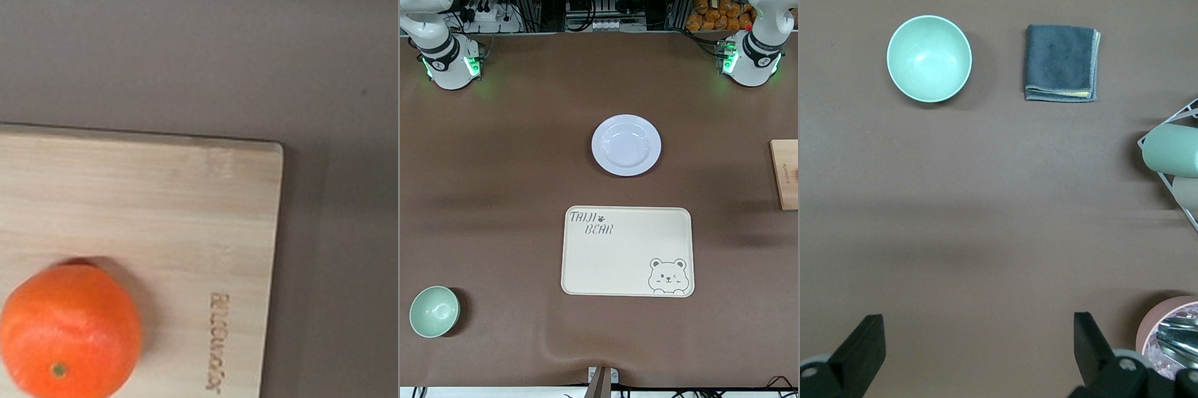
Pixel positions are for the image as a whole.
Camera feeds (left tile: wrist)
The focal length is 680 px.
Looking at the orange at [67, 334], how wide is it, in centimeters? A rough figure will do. Looks like 7 cm.
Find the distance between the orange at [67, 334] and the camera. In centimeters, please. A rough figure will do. I'd say 33 cm.
